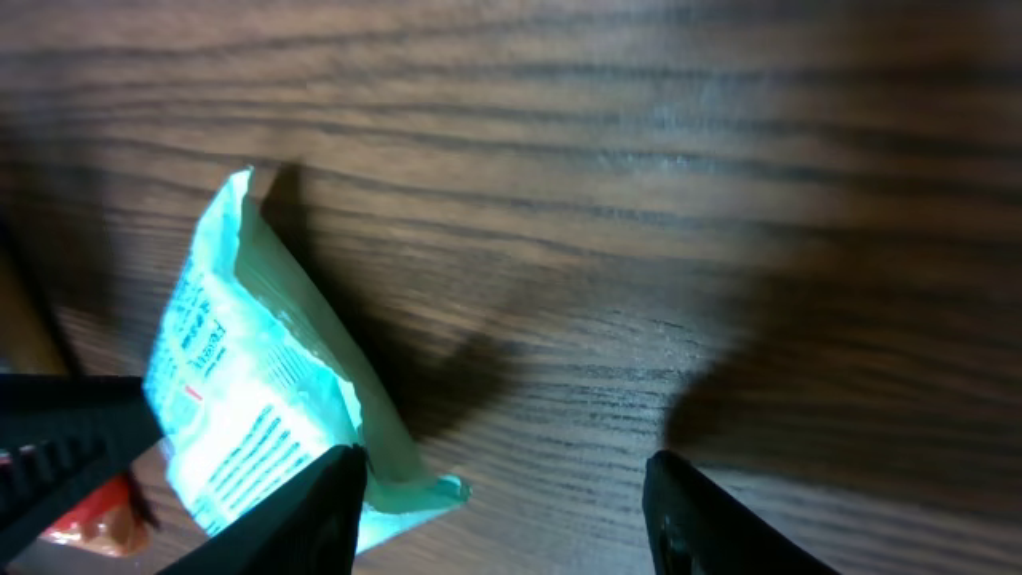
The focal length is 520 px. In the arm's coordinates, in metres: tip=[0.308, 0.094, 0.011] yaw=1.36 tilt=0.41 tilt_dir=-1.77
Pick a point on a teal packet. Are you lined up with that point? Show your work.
Teal packet: at (264, 390)
Going straight down, the gripper lands at: (539, 418)
Error right in the image ≈ -0.054 m
Error up in the image ≈ 0.005 m
Image right, in the arm's axes = (cos(yaw), sin(yaw)) = (cos(1.36), sin(1.36)) = (0.209, 0.978)
Image up, in the arm's axes = (-sin(yaw), cos(yaw)) = (-0.978, 0.209)
Move = error right × image right + error up × image up = -0.054 × (0.209, 0.978) + 0.005 × (-0.978, 0.209) = (-0.016, -0.052) m
Goal = tip + move = (0.308, 0.094) + (-0.016, -0.052) = (0.292, 0.042) m
Distance to move = √((-0.016)² + (-0.052)²) = 0.054 m
Lined up (within 0.02 m)? 0.054 ≥ 0.02, so no
